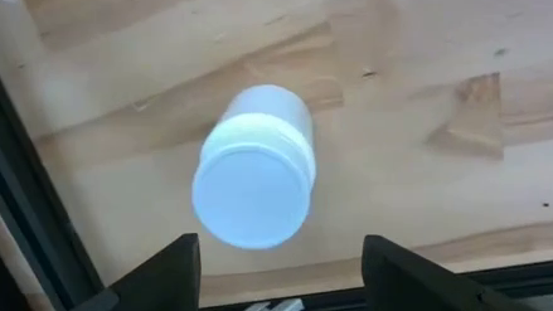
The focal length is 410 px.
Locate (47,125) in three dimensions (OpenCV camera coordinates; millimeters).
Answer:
(-110, -15, 188)

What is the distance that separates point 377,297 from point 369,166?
0.318 feet

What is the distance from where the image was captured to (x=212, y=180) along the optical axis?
0.377 feet

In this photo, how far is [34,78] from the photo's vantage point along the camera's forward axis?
0.589 ft

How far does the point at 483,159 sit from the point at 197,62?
130 mm

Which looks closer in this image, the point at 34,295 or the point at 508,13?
the point at 508,13

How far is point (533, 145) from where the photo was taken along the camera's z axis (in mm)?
180

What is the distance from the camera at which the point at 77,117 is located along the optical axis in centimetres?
18.6

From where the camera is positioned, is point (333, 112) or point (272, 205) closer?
point (272, 205)

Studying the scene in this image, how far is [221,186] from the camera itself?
11.5cm

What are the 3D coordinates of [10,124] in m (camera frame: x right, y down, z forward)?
(-0.123, -0.015, 0.180)

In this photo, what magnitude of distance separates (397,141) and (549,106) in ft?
0.197

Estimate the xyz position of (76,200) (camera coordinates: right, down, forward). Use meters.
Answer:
(-0.104, 0.023, 0.202)

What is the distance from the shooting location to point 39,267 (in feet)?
0.625

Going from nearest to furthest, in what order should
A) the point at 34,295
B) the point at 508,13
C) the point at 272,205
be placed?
the point at 272,205
the point at 508,13
the point at 34,295

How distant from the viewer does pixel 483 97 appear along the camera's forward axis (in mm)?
174

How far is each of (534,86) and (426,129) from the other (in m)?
0.043

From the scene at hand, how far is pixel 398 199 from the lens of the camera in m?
0.193

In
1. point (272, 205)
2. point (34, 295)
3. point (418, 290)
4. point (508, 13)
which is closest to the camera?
point (418, 290)

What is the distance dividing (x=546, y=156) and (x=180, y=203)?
0.165 metres

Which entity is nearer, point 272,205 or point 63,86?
point 272,205

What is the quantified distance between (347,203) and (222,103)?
0.244 ft

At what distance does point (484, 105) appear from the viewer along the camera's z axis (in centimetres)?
17.5
